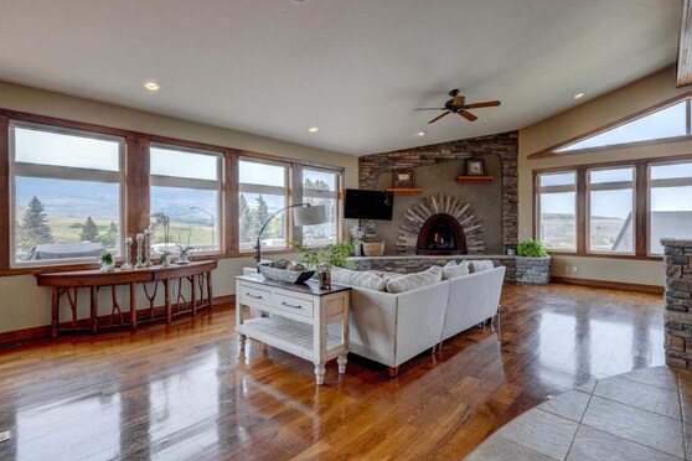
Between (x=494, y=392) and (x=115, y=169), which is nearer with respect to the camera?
(x=494, y=392)

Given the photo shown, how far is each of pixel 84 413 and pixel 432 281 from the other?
2854 millimetres

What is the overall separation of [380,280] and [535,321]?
2643 millimetres

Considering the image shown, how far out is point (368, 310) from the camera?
2.89 meters

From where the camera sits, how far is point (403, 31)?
3494mm

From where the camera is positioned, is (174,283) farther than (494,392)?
Yes

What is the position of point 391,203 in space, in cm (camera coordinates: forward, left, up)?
(807, -112, 65)

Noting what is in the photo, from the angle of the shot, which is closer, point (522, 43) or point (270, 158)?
point (522, 43)

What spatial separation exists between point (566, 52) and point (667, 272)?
3211 millimetres

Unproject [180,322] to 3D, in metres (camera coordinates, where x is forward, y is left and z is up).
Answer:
(4.54, 2.19, -1.23)

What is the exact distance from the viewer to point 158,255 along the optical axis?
16.3ft

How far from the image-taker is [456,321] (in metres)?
3.56

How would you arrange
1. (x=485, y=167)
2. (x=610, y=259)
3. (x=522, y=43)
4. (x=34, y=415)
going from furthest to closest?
1. (x=485, y=167)
2. (x=610, y=259)
3. (x=522, y=43)
4. (x=34, y=415)

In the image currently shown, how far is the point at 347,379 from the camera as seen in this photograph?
2789mm

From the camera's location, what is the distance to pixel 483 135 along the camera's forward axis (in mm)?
7388

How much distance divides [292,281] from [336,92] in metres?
2.95

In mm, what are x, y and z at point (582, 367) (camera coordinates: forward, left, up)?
(2879, -2103, -1216)

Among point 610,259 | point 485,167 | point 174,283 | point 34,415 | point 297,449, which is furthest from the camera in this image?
point 485,167

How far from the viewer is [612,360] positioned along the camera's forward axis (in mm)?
2996

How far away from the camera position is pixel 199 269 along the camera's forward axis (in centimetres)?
486

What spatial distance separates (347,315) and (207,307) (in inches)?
124

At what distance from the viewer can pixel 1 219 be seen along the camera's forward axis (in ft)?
12.5

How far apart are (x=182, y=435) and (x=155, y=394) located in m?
0.68
